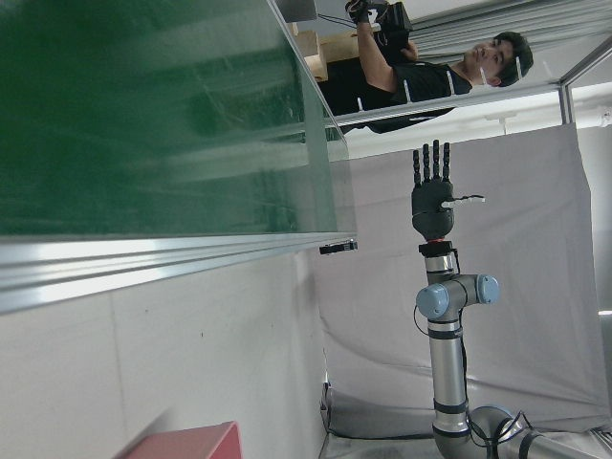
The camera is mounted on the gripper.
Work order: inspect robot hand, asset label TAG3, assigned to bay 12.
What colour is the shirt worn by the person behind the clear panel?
The shirt is black.
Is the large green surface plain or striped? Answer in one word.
Plain
What's the depth to the person at (422, 72) (m)? Use a full sentence.
The z-distance from the camera to the person at (422, 72) is 1.75 m.
Report the point-to-point distance between the person at (422, 72) and the surface at (588, 200). Measure in m. Use a full sentence.
The actual distance between the person at (422, 72) and the surface at (588, 200) is close to 0.77 m.
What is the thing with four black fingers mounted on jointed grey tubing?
It is a robotic arm with a black humanlike hand.
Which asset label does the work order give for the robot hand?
TAG3
If I'm looking through this camera, how far away is the surface at (588, 200) (m)? Use a full sentence.
The depth of the surface at (588, 200) is 1.46 m.
